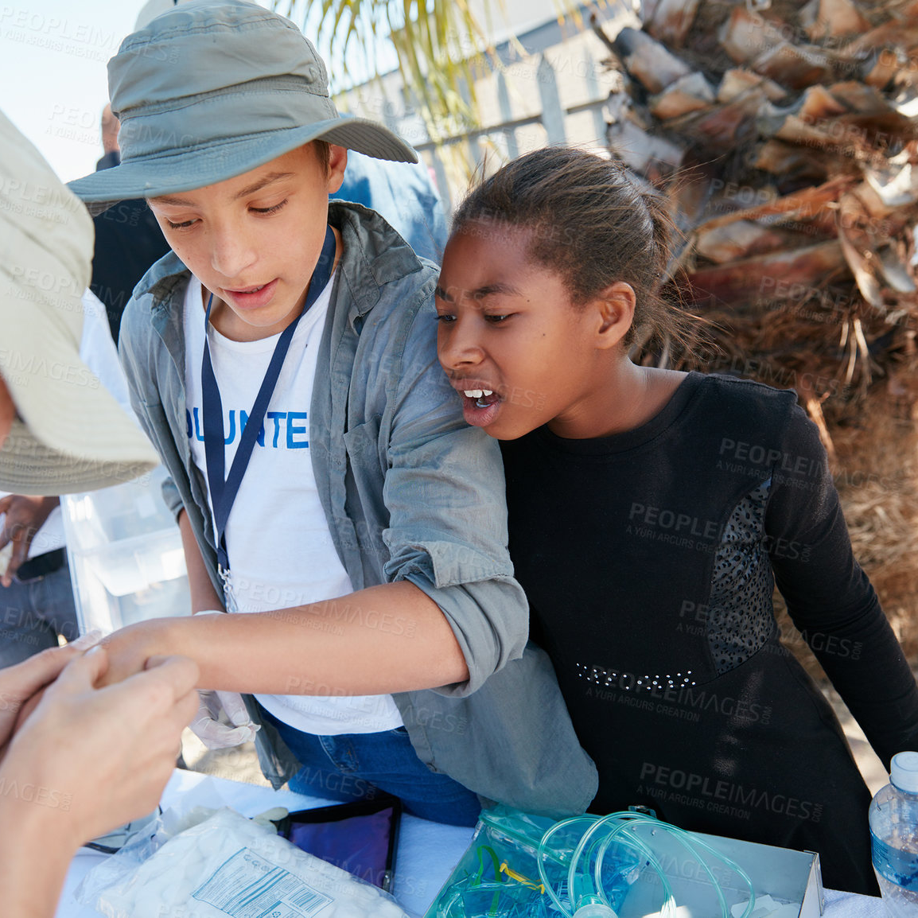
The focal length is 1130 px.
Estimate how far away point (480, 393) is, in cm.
82.4
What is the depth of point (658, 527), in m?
0.88
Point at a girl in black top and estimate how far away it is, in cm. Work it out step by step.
Location: (667, 528)
Opposite edges: (496, 175), (844, 887)
Span in the image = √((844 - 496)² + (887 - 175)²) = 792 px
True span ≈ 62.5 cm
Depth = focal length · true span / span in the image = 1130 · 62.5 / 792 = 89.2 cm
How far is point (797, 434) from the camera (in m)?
0.87
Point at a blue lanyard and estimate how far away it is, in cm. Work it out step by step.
Location: (258, 411)
Opposite edges: (225, 590), (327, 227)
Span in the image = √((327 - 225)² + (590 - 227)²) = 377 px
True span ≈ 30.6 cm
Depth = focal length · true span / span in the image = 1130 · 30.6 / 377 = 91.7 cm
